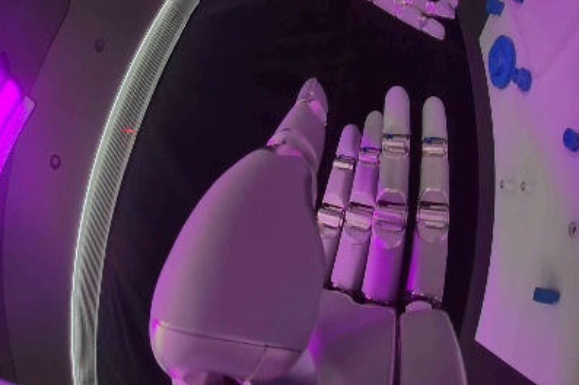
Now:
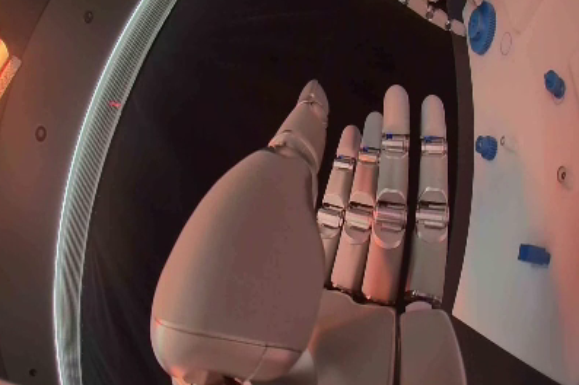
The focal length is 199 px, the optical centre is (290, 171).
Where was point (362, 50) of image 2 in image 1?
[375, 72]
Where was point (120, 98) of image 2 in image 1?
[133, 124]
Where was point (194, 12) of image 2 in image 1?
[204, 37]
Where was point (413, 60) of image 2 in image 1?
[426, 79]
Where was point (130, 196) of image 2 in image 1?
[147, 222]
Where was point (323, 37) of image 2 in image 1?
[336, 60]
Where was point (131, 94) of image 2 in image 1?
[145, 119]
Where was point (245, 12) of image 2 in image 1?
[256, 36]
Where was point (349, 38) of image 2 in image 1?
[362, 60]
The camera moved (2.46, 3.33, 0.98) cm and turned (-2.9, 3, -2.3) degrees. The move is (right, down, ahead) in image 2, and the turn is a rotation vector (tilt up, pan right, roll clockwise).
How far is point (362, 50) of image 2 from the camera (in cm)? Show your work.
In image 1: (375, 72)
Lens distortion: too large to triangulate
Estimated depth ~ 53.3 cm
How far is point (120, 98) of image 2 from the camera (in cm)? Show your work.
In image 1: (133, 124)
Lens distortion: too large to triangulate
Estimated depth ~ 88.6 cm
